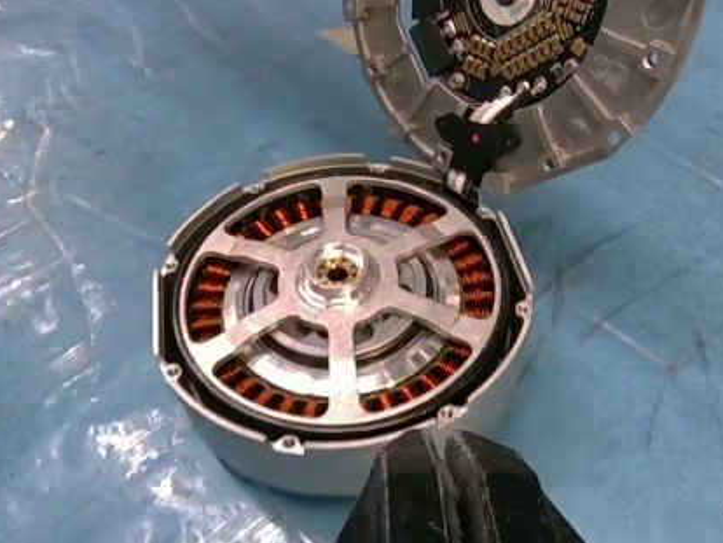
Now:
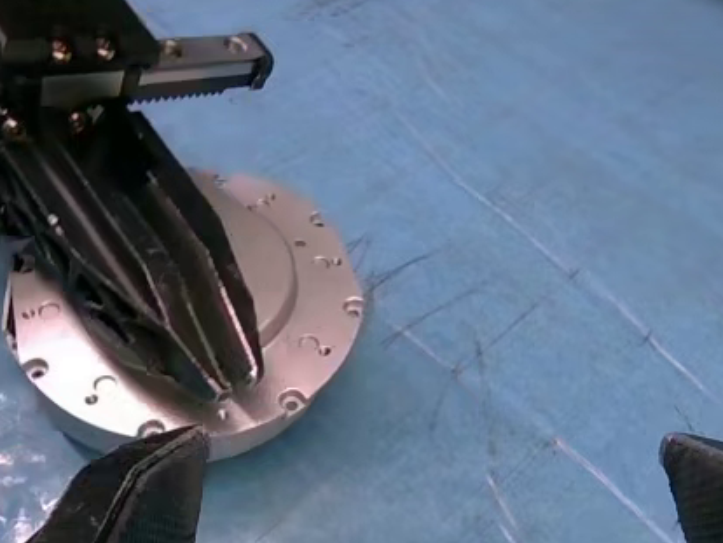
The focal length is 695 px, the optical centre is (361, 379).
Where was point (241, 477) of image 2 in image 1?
hidden
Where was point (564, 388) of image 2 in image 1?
out of view
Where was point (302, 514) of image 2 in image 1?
out of view
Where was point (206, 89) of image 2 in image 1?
moved
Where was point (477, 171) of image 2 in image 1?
[674, 131]
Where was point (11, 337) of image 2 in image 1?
moved
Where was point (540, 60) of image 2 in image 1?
out of view
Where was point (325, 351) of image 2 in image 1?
moved
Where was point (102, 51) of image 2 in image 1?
moved
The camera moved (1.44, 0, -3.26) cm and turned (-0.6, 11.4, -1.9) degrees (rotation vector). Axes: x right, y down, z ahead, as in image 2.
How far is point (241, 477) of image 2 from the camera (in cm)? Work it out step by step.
Match in image 1: hidden, so can't triangulate
Depth by eye ~ 20.5 cm
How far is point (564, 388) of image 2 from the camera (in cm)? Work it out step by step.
Match in image 1: out of view, so can't triangulate
Depth by eye ~ 23.5 cm
